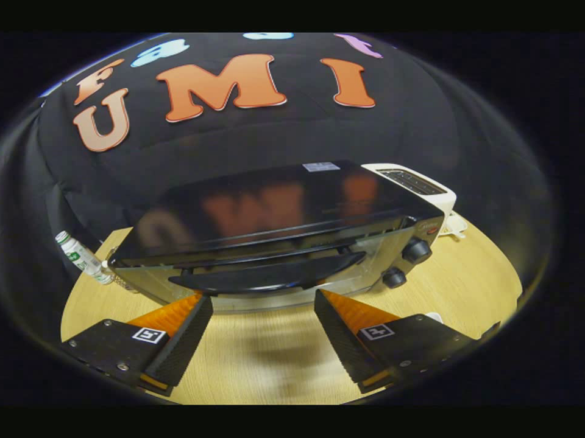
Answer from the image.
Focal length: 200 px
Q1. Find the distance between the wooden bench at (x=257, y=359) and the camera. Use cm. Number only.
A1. 21.4

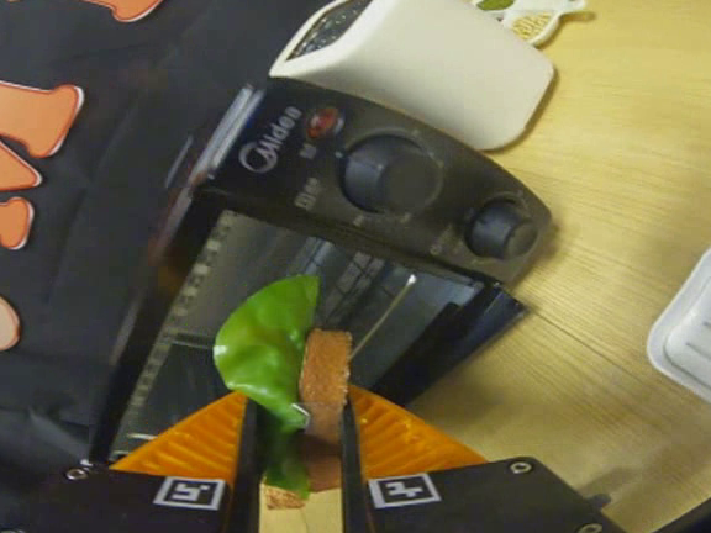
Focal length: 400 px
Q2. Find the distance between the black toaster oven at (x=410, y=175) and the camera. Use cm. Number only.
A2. 14.5

